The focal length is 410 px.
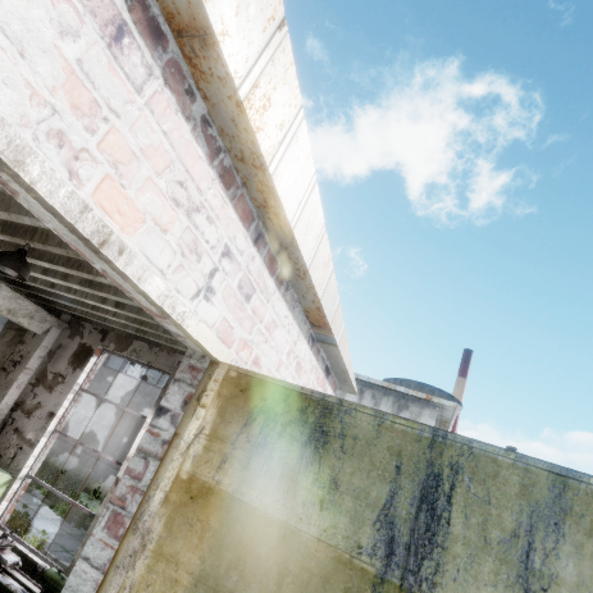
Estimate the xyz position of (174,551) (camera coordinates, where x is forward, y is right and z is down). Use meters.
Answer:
(2.32, -0.70, 1.46)

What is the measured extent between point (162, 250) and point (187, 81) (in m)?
0.88

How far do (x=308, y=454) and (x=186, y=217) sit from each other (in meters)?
1.53

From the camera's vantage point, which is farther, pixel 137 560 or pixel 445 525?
pixel 137 560

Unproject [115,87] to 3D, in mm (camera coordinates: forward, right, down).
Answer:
(1722, -772, -889)

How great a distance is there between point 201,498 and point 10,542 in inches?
165

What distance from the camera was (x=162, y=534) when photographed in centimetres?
239

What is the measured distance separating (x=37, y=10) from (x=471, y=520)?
2.74 m

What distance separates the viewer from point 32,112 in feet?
4.71

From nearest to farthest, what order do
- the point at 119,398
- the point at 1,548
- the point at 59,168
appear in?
the point at 59,168 < the point at 1,548 < the point at 119,398

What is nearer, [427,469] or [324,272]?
[427,469]

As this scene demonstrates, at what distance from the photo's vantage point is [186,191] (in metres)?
2.26

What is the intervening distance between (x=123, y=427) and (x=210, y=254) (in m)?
17.8

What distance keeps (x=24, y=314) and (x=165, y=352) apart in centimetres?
268

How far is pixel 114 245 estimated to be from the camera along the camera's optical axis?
1870mm

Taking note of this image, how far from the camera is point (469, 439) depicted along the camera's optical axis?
7.07 feet

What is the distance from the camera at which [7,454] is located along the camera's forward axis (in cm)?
678

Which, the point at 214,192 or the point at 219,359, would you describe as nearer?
the point at 214,192

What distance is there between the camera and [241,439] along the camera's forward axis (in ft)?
8.36

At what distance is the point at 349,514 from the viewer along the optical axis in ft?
7.05

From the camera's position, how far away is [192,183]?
229 centimetres

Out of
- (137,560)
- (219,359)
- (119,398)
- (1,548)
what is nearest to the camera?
(137,560)

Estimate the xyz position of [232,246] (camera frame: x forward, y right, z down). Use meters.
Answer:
(2.79, -0.44, -0.34)
